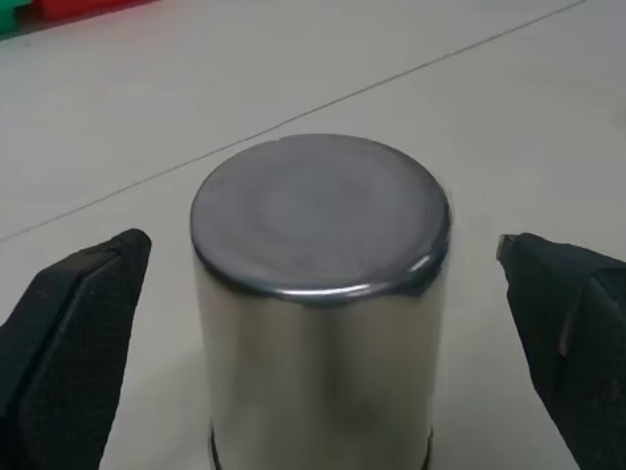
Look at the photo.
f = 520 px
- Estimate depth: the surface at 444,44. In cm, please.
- 33 centimeters
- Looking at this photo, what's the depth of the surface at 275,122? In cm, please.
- 27 centimeters
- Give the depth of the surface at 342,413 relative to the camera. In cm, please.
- 10 centimeters
